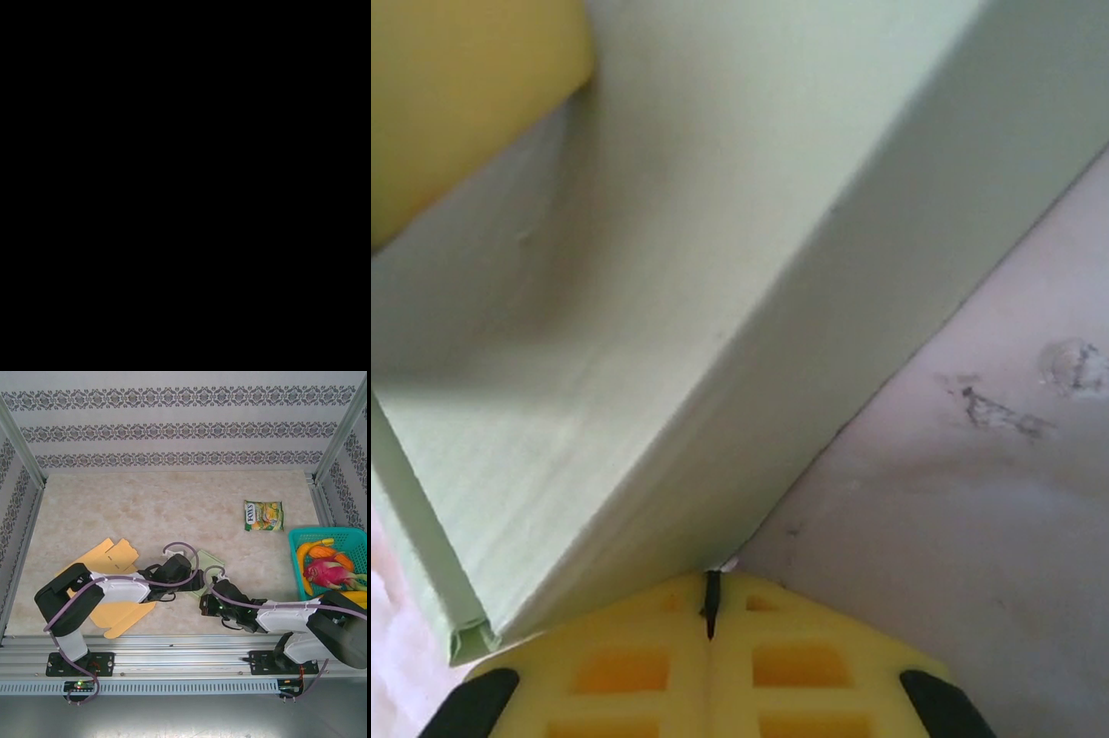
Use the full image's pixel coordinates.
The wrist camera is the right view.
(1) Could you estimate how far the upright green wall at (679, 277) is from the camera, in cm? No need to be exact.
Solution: 6 centimeters.
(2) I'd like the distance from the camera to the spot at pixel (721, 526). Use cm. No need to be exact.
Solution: 8 centimeters.
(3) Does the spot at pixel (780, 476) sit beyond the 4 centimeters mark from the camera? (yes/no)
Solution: Yes.
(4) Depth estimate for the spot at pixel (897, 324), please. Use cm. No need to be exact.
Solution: 7 centimeters.
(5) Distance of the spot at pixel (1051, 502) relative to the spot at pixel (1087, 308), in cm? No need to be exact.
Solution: 2 centimeters.
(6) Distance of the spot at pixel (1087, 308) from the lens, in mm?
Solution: 72 millimeters.
